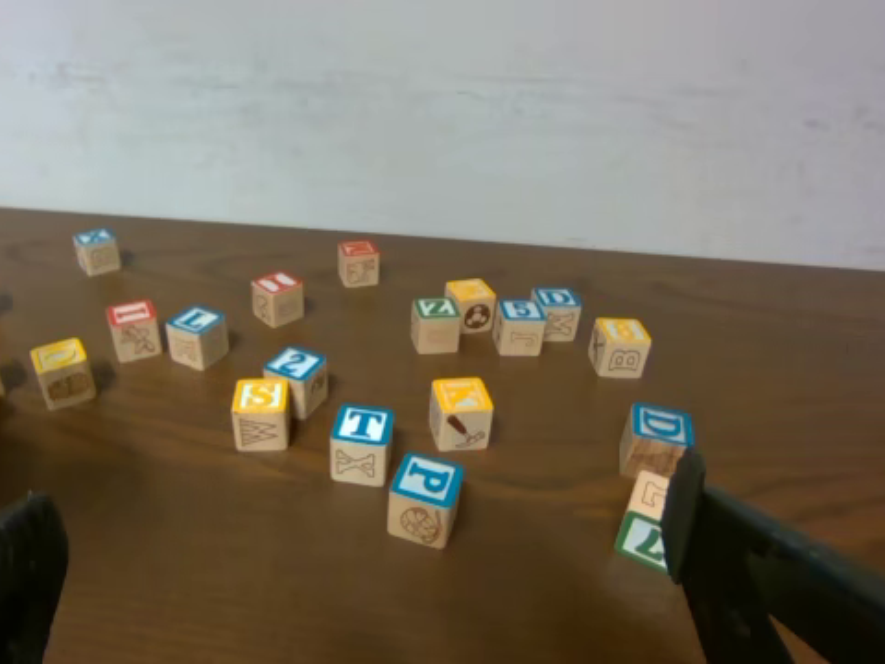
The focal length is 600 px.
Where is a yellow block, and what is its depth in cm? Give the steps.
Location: (262, 393)
Endpoints: (235, 395), (288, 395)
Size in the image = 288 − 235 = 53 px
Physical size ≈ 3.1 cm
Depth = focal length × physical size ÷ size in the image = 600 × 3.1 ÷ 53 = 35.1 cm
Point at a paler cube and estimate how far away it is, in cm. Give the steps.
Location: (360, 436)
Endpoints: (355, 482), (365, 407)
Size in the image = √((365 − 355)² + (482 − 407)²) = 76 px
Physical size ≈ 4.1 cm
Depth = focal length × physical size ÷ size in the image = 600 × 4.1 ÷ 76 = 32.4 cm
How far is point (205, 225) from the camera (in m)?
0.634
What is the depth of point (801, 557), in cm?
6.9
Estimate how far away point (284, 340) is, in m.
0.451
